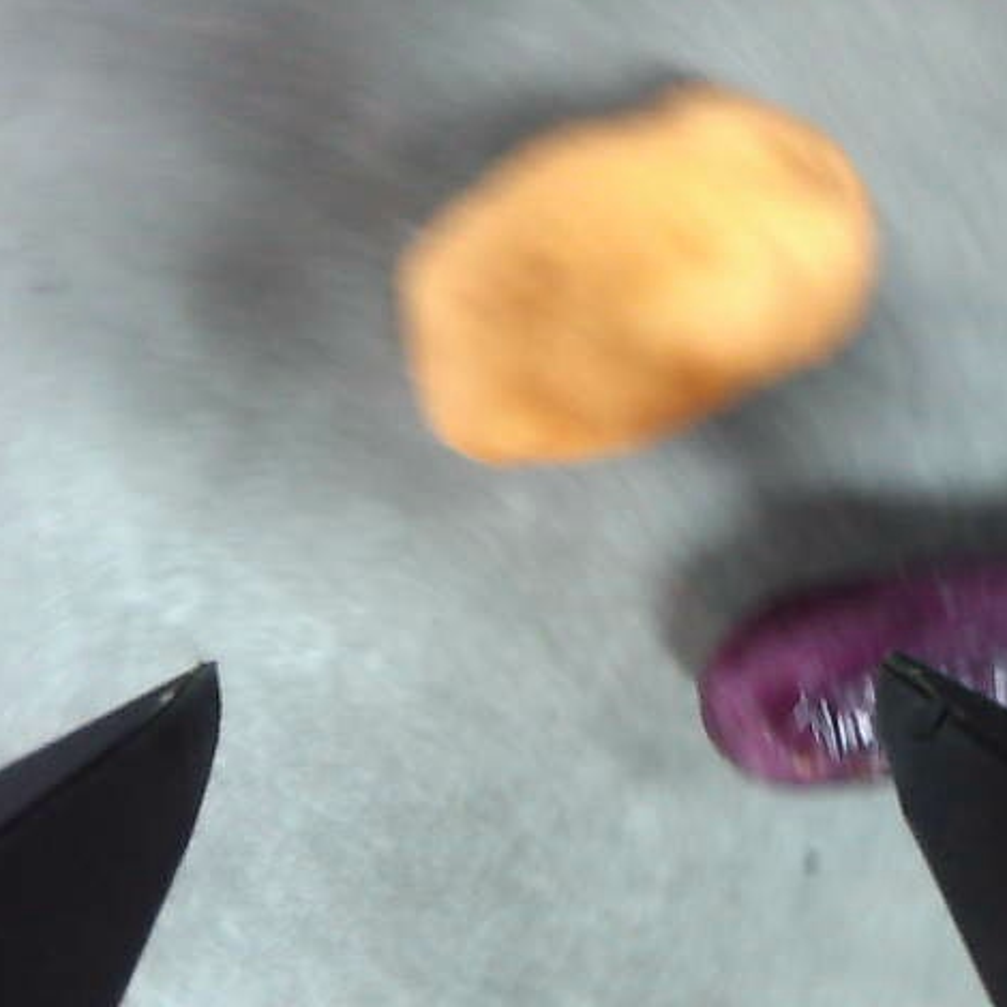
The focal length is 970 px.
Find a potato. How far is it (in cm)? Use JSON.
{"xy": [637, 273], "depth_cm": 17.2}
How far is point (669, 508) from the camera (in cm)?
22.7
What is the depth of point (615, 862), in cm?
23.9
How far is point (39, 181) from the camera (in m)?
0.265
